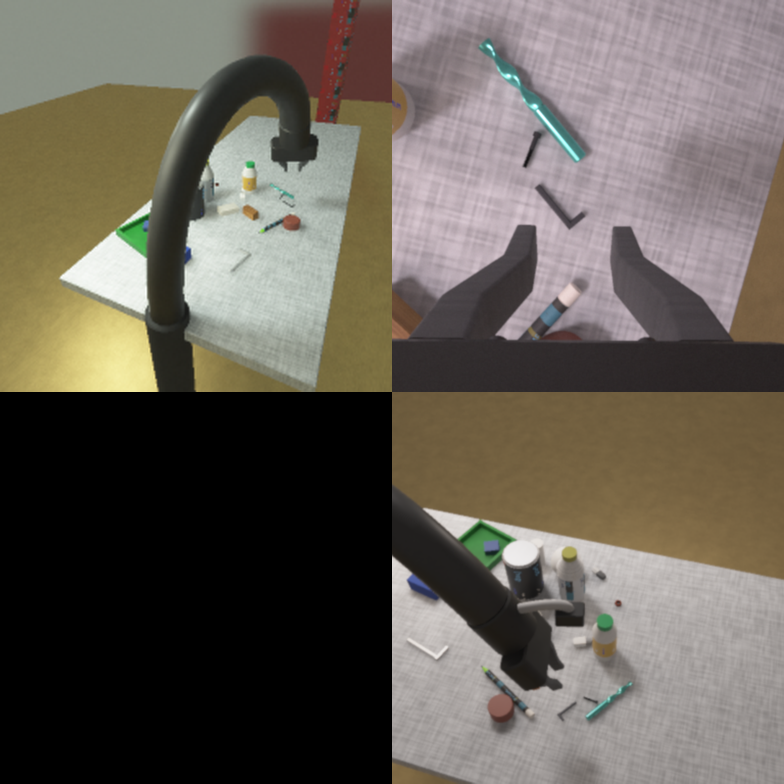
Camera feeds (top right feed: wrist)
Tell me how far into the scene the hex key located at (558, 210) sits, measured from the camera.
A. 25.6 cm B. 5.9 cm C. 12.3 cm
A

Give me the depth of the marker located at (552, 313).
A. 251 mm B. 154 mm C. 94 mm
A

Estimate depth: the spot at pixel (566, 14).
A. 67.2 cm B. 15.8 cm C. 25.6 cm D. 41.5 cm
C

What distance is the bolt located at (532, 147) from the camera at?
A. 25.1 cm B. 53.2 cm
A

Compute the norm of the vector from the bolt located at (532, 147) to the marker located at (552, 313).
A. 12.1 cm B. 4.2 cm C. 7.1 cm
A

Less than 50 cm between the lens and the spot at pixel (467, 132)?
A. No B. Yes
B

